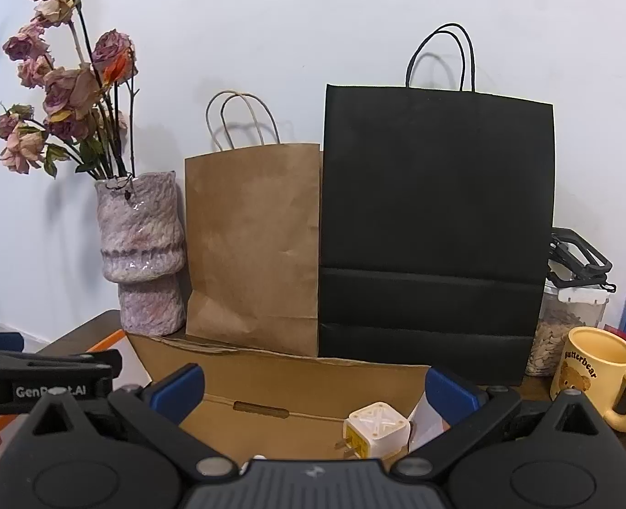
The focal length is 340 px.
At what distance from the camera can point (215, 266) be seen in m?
0.459

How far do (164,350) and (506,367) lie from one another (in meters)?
0.389

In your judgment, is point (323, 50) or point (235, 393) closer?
point (235, 393)

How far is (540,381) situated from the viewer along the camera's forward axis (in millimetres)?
337

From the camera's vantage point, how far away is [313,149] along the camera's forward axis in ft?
1.343

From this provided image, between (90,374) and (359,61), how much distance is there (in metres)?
0.461

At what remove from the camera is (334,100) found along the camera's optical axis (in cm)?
33.8

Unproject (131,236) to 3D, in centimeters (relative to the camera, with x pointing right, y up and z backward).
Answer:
(-24.4, 2.9, -41.3)

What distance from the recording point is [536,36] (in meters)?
0.340

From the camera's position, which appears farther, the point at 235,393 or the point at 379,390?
the point at 235,393

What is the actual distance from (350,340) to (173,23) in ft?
1.913

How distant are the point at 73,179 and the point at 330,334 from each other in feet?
2.006

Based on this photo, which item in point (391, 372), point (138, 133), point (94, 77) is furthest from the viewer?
point (138, 133)

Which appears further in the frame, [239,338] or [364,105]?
[239,338]

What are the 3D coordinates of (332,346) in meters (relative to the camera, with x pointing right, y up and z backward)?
(0.022, -0.107, -0.384)

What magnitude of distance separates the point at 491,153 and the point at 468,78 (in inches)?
6.44

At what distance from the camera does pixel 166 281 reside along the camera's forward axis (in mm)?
471

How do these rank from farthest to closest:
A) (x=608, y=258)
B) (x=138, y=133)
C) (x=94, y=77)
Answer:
(x=138, y=133) > (x=608, y=258) > (x=94, y=77)

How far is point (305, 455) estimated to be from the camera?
0.837ft

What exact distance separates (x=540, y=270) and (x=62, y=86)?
0.579m

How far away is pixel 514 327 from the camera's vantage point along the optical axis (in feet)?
1.077

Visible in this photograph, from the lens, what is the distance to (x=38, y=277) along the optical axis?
66.8cm

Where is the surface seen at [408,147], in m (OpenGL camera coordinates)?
(0.097, 0.111, -0.329)
